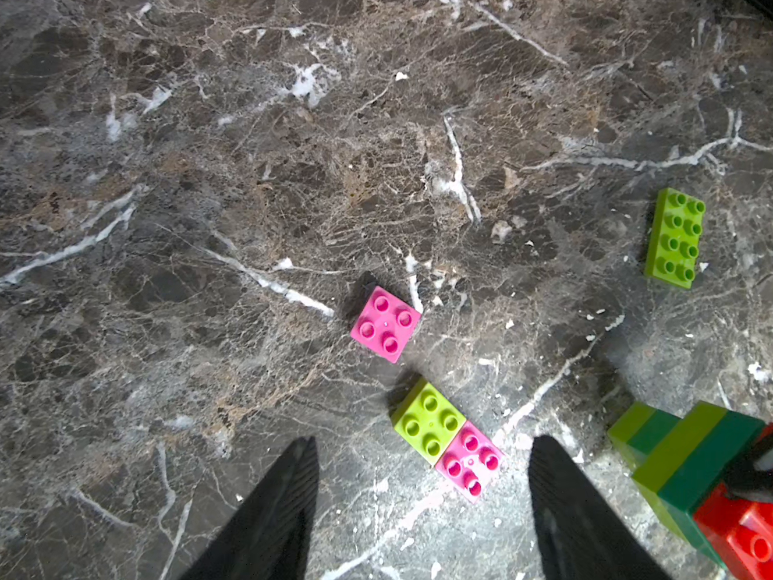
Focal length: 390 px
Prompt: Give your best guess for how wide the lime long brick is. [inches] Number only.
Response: 1.5

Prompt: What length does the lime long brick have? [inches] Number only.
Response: 2.5

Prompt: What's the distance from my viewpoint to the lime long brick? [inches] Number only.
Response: 11.0

